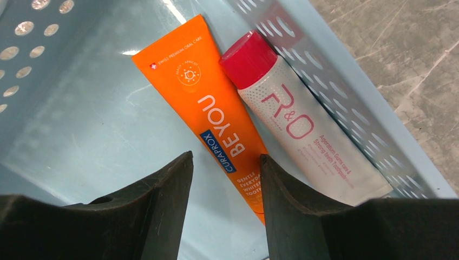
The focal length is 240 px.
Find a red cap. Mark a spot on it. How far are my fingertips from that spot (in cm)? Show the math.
Where the fingertips would meet: at (224, 158), depth ~ 14.9 cm
Red cap: at (247, 60), depth ~ 12.1 cm
Forward = object depth - fingertip depth = 12.1 - 14.9 = -2.8 cm
Right of the fingertips ~ 1.3 cm
Down from the fingertips ~ -5.4 cm
Distance = sqrt(forward**2 + right**2 + down**2) = sqrt((-2.8)**2 + 1.3**2 + (-5.4)**2) = 6.2 cm
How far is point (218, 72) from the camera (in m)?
0.13
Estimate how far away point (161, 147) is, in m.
0.17
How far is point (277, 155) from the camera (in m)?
0.17
